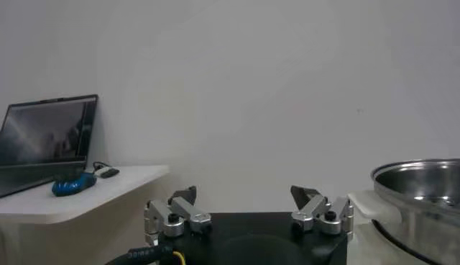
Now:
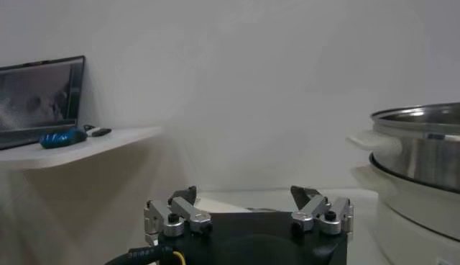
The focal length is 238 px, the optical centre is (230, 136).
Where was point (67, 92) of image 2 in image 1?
[80, 129]
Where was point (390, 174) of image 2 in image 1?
[391, 242]
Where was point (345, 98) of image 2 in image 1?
[348, 141]
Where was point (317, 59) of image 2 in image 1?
[320, 103]
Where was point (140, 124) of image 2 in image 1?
[147, 161]
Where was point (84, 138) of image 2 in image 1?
[94, 183]
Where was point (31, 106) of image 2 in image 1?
[45, 143]
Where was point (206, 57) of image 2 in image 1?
[212, 99]
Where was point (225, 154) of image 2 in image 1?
[229, 192]
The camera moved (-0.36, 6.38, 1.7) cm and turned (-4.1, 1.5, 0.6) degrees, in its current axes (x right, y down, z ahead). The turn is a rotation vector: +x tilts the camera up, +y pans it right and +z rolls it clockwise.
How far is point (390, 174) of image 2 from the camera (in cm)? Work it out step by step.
Match in image 1: (391, 242)
Lens distortion: small
Without the rotation = (391, 242) rotated by (4.1, -1.5, -0.6) degrees = (379, 219)
Disparity in y = 219 - 174 = 45 px
Pixels from centre = 219 - 136 = 83 px
Depth = (focal length × move down - pixels from centre × move ahead) / disparity = (238 × 6.38 - 83 × 1.7) / 45 = (1518.44 - 141.1) / 45 = 1377.34 / 45 = 30.6 cm
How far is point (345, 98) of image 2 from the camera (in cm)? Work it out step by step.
Match in image 1: (348, 141)
Lens distortion: small
Without the rotation = (348, 141) rotated by (4.1, -1.5, -0.6) degrees = (340, 123)
Disparity in y = 123 - 98 = 25 px
Pixels from centre = 123 - 136 = -13 px
Depth = (focal length × move down - pixels from centre × move ahead) / disparity = (238 × 6.38 - (-13) × 1.7) / 25 = (1518.44 - (-22.1)) / 25 = 1540.54 / 25 = 61.6 cm
